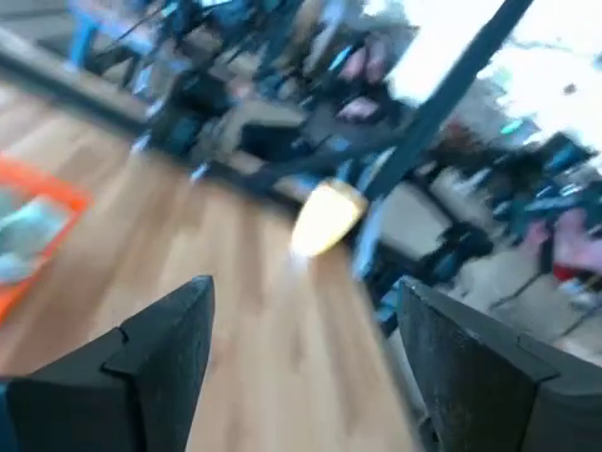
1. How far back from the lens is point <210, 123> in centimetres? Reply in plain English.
Estimated at 69.8 cm.
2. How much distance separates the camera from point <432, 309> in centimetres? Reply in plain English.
I'd say 9.1 cm.
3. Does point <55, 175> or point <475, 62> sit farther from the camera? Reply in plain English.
It would be point <475, 62>.
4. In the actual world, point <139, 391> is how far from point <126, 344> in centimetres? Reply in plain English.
Estimated: 0.8 cm.
